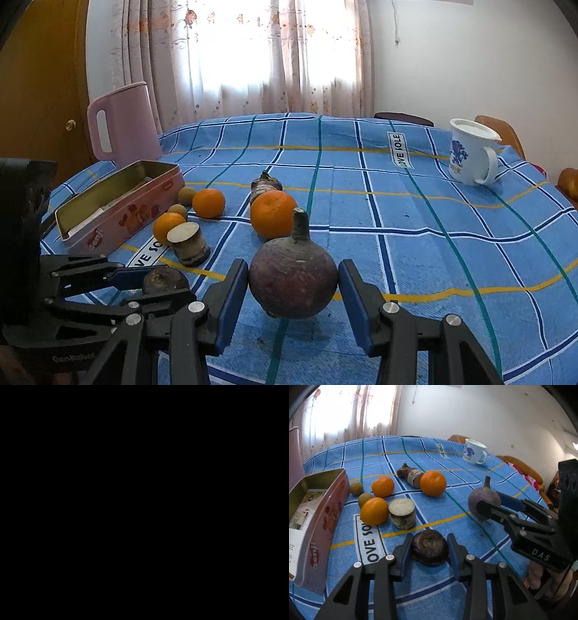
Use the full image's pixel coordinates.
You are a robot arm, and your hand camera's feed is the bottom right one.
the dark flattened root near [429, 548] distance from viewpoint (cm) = 9.7
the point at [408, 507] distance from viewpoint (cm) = 12.8
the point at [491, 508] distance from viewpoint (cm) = 11.3
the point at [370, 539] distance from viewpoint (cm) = 11.5
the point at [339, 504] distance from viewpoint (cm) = 12.9
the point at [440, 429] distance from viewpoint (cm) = 196.2
